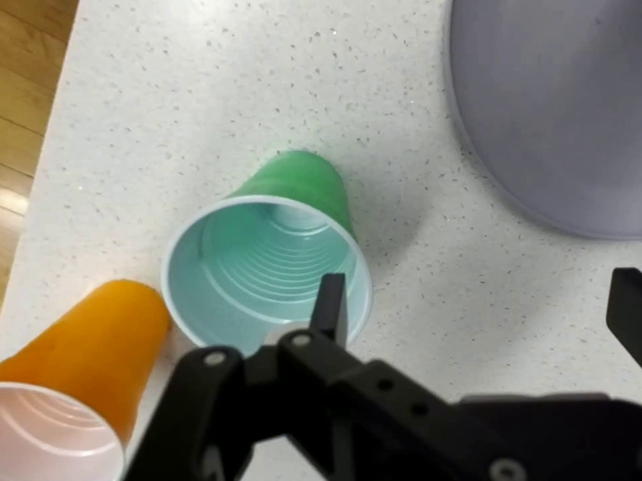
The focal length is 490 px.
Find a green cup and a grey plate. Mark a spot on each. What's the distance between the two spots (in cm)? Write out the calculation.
Green cup: pixel (255, 249), depth ≈ 29.1 cm
Grey plate: pixel (579, 74), depth ≈ 29.1 cm
Difference in the image plane ≈ 21.9 cm
Depth difference = 29.1 − 29.1 = 0.0 cm
Straight-line distance = √(difference in the image plane² + depth difference²) = √(21.9² + 0.0²) = 21.9 cm
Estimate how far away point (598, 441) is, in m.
0.082
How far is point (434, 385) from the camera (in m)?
0.406
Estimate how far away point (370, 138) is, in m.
0.308
